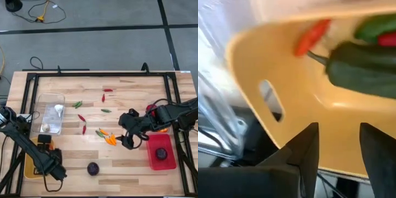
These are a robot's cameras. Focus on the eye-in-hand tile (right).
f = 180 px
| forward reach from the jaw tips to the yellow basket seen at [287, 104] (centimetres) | 7.4 |
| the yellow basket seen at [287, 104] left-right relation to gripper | left |
